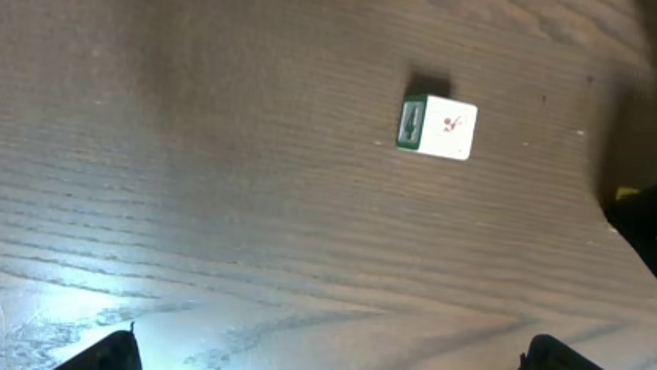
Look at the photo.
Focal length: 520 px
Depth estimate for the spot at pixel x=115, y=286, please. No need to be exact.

26 centimetres

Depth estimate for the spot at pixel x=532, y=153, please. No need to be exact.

32 centimetres

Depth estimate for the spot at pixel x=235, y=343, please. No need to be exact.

28 centimetres

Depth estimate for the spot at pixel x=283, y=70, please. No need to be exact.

27 centimetres

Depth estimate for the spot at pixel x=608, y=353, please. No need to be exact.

37 centimetres

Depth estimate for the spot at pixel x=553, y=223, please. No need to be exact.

34 centimetres

